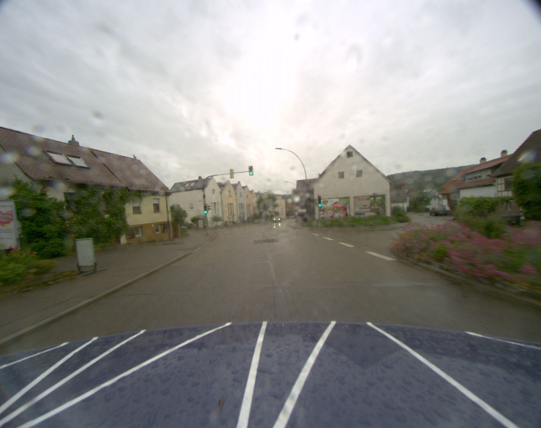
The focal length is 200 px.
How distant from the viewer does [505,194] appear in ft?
75.8

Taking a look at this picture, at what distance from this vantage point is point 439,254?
5264 mm

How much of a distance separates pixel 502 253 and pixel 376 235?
10397 mm

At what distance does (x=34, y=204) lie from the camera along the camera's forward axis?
9.78 meters

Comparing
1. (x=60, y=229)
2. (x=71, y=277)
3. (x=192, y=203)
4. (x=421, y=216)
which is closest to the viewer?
(x=71, y=277)

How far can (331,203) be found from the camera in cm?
2518

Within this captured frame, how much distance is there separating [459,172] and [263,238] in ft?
145

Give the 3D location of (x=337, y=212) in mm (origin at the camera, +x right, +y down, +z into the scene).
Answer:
(8193, -123, 25200)

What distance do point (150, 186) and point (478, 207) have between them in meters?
32.9

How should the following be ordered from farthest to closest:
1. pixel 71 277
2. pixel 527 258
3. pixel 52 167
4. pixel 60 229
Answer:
pixel 52 167, pixel 60 229, pixel 71 277, pixel 527 258

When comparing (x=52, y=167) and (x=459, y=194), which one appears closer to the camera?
(x=52, y=167)

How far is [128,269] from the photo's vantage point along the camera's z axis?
7.08 metres

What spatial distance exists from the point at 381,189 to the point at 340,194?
15.8 feet

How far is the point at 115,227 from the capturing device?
44.9 feet

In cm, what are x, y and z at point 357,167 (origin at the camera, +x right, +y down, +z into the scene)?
(1037, -558, 2475)

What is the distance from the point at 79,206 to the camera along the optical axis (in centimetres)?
1188

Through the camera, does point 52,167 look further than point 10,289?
Yes

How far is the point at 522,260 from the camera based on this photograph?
145 inches

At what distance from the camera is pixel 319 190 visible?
82.9 feet

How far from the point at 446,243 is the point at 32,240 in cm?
1762

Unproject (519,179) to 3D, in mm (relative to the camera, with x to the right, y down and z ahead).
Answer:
(17484, -2394, 14847)

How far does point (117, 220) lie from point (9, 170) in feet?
17.7

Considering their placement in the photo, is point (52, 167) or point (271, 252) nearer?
point (271, 252)
